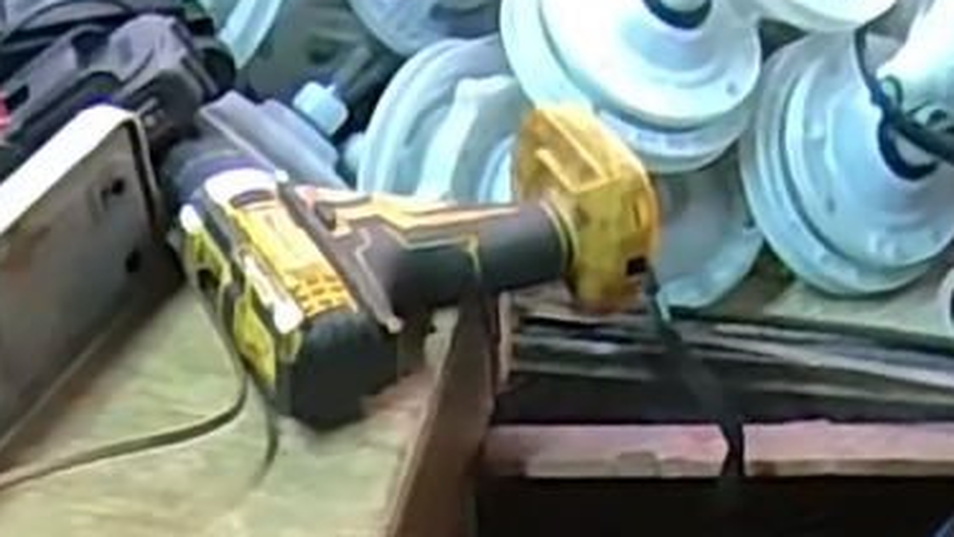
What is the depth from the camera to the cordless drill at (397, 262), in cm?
67.2
